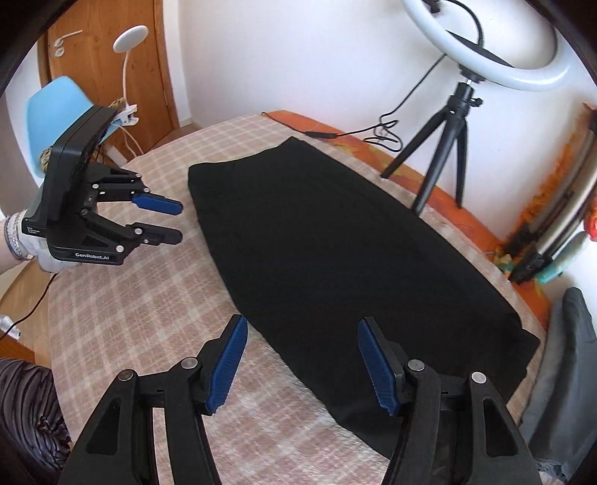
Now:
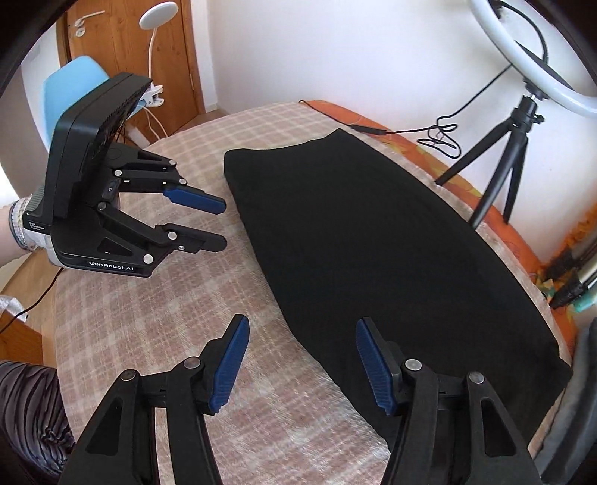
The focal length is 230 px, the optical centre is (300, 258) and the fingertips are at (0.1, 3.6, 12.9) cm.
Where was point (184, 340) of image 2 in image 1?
[155, 323]
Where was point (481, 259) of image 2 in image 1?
[427, 245]
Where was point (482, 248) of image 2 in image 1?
[427, 233]
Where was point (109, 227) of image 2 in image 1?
[90, 226]
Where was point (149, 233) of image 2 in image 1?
[120, 230]
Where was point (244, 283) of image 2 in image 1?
[203, 274]
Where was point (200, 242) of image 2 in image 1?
[160, 236]
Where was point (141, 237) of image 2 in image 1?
[114, 234]
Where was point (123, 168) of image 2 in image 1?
[99, 182]
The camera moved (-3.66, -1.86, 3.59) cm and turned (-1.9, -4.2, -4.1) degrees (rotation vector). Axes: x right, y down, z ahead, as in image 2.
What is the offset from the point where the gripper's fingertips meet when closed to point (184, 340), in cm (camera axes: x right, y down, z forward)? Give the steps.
In image 1: (155, 323)
Lens distortion: noticeable, but triangulation still works here
Without the rotation = (155, 323) rotated by (1.9, 4.2, 4.1) degrees = (175, 303)
Parallax in y = 303 - 340 = -37 px
Pixels from centre = 303 - 258 = 45 px
Depth = (focal length · move down - pixels from centre · move ahead) / parallax = (230 · (-1.86) - 45 · 3.59) / (-37) = (-427.8 - 161.55) / (-37) = -589.35 / (-37) = 15.9 cm
Right of the camera ≈ -9.3 cm
Down from the camera ≈ 6.6 cm
From the fingertips = (right, down, depth) - fingertips = (-9.3, 6.6, 15.9) - (0.1, 3.6, 12.9) = (-9.4, 3.0, 3.0) cm
If I closed now, would that point be between the fingertips? no
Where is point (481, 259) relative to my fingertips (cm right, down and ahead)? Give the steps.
In image 1: (427, 245)
Lens distortion: too large to triangulate
Depth ≈ 19.3 cm
Right of the camera ≈ 19.8 cm
Down from the camera ≈ 0.1 cm
From the fingertips = (right, down, depth) - fingertips = (19.8, 0.1, 19.3) - (0.1, 3.6, 12.9) = (19.7, -3.5, 6.4) cm
If I closed now, would that point be between the fingertips? no
